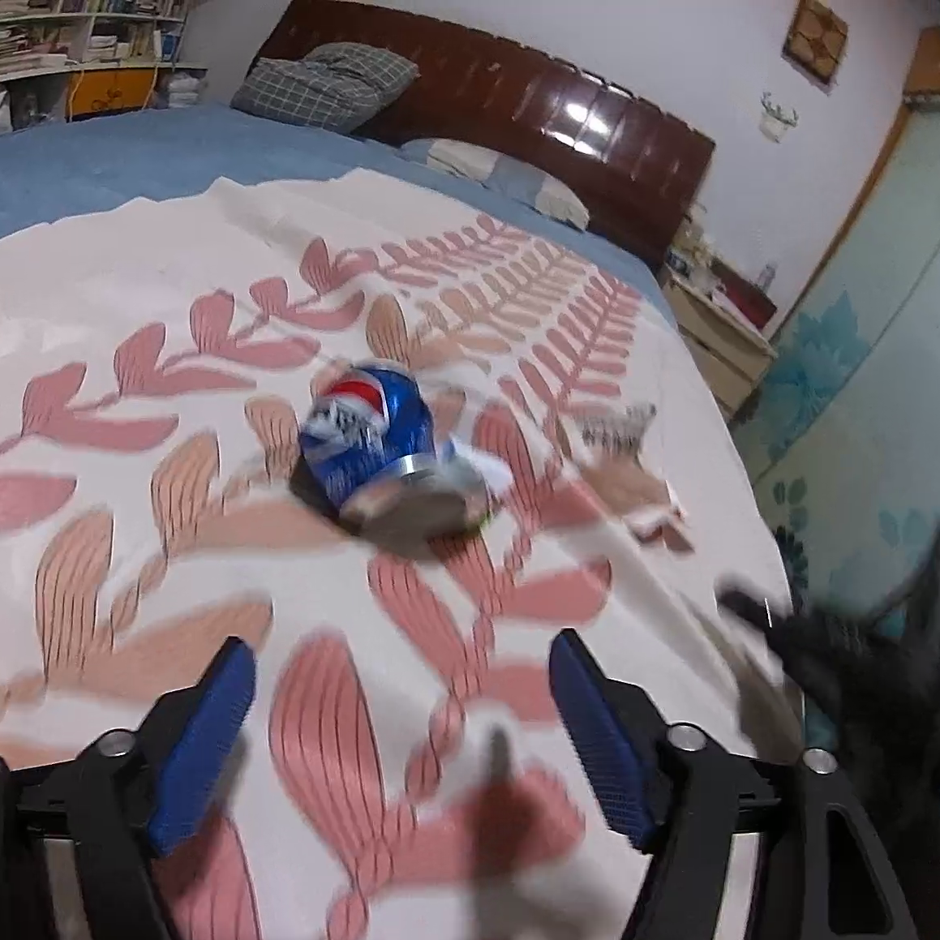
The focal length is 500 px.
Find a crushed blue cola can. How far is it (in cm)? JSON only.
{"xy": [369, 452], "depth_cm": 20.4}
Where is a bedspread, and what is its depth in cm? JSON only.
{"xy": [23, 459], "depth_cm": 19.0}
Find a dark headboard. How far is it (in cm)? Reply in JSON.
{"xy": [644, 166], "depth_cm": 129.6}
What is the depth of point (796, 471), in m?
1.142
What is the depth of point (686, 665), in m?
0.217
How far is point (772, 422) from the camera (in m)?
1.367
